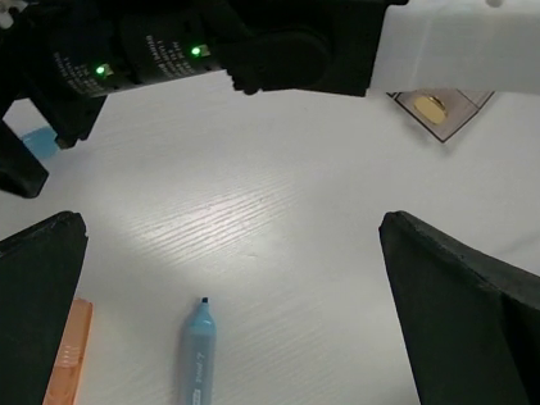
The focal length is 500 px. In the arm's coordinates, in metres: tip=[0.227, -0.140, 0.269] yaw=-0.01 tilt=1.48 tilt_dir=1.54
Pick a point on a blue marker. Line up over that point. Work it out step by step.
Blue marker: pixel (200, 328)
Going straight down, the gripper lands at: (141, 382)
Gap right in the picture ~ 0.039 m
Gap up in the picture ~ 0.038 m
Picture right, in the arm's axes = (cos(yaw), sin(yaw)) = (cos(-0.01), sin(-0.01)) = (1.000, -0.010)
Picture up, in the arm's axes = (-sin(yaw), cos(yaw)) = (0.010, 1.000)
Move = gap right * picture right + gap up * picture up = 0.039 * (1.000, -0.010) + 0.038 * (0.010, 1.000) = (0.039, 0.038) m
Goal = tip + move = (0.227, -0.140) + (0.039, 0.038) = (0.266, -0.102) m
Length of the move = sqrt(0.039**2 + 0.038**2) = 0.054 m
Lined up before moving (within 0.02 m)? 0.054 >= 0.02, so no
